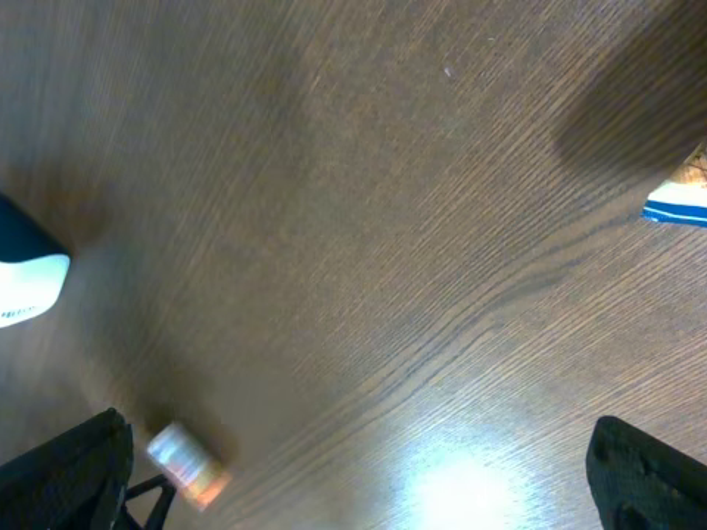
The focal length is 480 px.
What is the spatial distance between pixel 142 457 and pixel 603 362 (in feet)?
1.525

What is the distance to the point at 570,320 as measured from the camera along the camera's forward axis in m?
0.260

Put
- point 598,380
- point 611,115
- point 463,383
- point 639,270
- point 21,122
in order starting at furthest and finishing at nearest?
point 21,122 → point 463,383 → point 598,380 → point 639,270 → point 611,115

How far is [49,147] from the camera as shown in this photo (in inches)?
14.53

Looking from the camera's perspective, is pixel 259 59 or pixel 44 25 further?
pixel 44 25

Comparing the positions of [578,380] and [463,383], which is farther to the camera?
[463,383]

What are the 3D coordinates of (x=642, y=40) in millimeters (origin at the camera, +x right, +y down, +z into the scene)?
(122, -94, 197)

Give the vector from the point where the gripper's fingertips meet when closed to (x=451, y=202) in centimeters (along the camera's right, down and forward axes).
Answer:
(5.3, -6.9, 16.4)

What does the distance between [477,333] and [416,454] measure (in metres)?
0.118

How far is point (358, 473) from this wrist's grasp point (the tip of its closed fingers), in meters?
0.315

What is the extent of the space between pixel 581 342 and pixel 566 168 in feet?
0.323

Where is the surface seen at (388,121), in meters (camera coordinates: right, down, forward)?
(0.019, -0.077, 0.254)

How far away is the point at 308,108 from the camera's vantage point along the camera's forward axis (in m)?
0.269

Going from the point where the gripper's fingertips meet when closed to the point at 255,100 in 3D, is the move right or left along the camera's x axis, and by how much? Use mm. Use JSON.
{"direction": "left", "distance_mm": 58}

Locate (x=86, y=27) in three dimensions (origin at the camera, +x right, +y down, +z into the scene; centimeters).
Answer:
(-17.3, -15.4, 30.8)

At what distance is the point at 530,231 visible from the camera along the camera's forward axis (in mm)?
248

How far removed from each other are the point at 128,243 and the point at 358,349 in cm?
20.1

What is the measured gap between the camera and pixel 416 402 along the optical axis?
327 mm

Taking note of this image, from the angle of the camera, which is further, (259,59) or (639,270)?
(259,59)

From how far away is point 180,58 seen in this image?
28.9cm

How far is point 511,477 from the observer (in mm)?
322

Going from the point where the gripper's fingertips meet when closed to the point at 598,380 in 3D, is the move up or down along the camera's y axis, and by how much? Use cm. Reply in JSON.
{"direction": "down", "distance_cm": 3.1}

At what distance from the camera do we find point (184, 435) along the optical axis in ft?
1.496

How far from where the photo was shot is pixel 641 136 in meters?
0.211

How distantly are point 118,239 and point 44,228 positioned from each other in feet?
0.285

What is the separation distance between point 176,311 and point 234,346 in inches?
2.29

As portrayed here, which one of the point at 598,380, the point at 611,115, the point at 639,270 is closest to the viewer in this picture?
the point at 611,115
